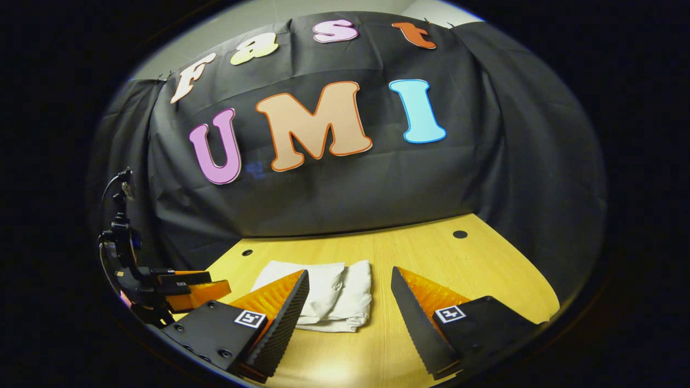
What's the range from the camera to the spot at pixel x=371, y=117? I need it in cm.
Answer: around 46.4 cm
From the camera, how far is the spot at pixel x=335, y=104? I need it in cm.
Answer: around 44.5 cm
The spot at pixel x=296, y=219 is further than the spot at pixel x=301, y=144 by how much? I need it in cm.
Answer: around 12.1 cm
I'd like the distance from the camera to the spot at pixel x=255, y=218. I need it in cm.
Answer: around 61.9 cm
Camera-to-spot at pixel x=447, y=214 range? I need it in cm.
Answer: around 59.8 cm
